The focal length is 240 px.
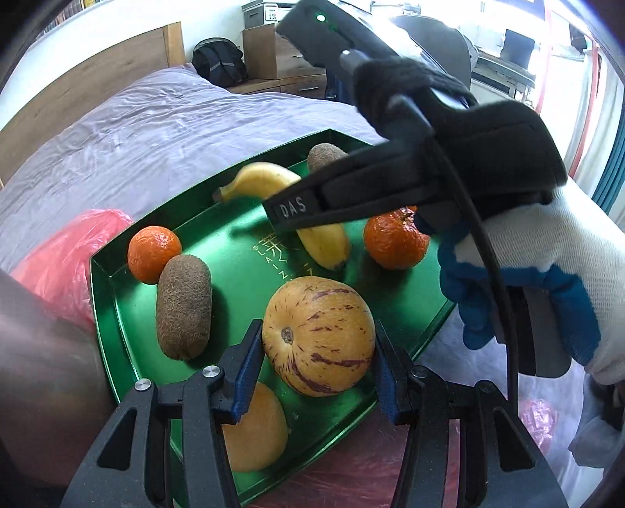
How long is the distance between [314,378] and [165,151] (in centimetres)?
41.0

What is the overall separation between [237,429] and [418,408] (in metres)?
0.07

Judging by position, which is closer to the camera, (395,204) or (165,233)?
(395,204)

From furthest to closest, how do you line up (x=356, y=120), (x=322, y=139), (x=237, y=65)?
(x=237, y=65)
(x=356, y=120)
(x=322, y=139)

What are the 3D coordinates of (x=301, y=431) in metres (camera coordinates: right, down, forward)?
(-0.007, 0.090, 0.107)

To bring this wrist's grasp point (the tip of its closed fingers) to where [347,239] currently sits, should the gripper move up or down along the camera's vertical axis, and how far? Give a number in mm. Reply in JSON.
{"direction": "up", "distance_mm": 53}

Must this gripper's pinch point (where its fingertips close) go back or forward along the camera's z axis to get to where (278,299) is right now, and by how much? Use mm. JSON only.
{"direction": "back", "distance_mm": 31}

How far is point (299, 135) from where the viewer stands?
1.011ft

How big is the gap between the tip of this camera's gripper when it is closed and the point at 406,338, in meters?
0.06

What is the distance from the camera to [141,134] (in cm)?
40.4

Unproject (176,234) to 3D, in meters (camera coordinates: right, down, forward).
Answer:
(-0.128, -0.029, 0.197)

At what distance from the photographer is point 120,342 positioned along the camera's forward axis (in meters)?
0.13

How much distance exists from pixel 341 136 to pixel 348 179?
224 mm

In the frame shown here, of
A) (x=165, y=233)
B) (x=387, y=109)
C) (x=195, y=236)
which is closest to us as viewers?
(x=387, y=109)

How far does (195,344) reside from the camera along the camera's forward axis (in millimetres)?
123

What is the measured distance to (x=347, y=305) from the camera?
0.09 meters

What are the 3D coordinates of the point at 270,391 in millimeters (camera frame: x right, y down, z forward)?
(-21, 62, 105)

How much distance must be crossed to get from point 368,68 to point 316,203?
51 millimetres

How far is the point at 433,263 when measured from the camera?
0.17 m

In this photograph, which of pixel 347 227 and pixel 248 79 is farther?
pixel 248 79

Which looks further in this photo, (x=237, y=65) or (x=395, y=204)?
(x=237, y=65)

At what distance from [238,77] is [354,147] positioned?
1.43 metres

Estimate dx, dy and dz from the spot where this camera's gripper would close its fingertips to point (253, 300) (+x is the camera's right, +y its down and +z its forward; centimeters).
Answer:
(-4.0, -1.1, 2.7)

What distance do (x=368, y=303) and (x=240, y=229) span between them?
12.2 centimetres

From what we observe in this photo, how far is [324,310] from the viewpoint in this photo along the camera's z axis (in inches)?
3.46

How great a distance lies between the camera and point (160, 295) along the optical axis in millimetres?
126

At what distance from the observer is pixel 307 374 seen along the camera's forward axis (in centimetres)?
8.3
